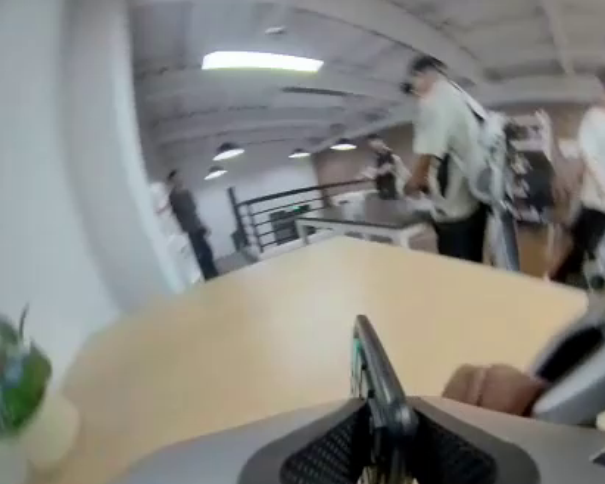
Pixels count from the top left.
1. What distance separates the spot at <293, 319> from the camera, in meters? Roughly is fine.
roughly 0.41 m
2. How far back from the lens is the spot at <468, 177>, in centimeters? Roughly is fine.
roughly 79 cm
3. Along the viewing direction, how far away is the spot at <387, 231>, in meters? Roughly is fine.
roughly 1.02 m
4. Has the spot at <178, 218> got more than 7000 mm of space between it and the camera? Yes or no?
no
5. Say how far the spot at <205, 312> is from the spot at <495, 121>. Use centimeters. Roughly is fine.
roughly 127 cm
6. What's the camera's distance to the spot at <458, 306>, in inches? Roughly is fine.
roughly 12 in
